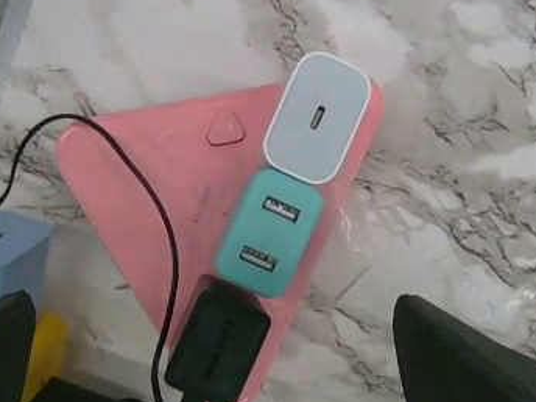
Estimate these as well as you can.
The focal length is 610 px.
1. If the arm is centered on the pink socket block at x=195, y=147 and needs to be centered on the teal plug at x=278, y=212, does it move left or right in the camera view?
right
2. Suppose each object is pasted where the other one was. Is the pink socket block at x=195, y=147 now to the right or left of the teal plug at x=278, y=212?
right
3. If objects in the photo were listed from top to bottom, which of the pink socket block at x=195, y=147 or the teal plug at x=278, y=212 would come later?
the teal plug
